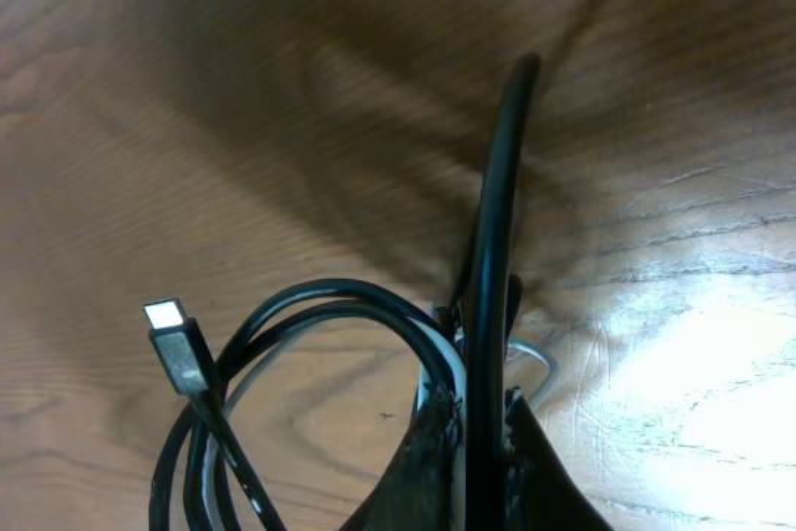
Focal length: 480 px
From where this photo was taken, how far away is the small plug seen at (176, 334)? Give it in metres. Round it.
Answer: roughly 0.11 m
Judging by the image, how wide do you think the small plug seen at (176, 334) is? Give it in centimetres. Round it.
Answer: roughly 1 cm
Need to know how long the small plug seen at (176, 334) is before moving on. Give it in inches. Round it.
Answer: roughly 1 in
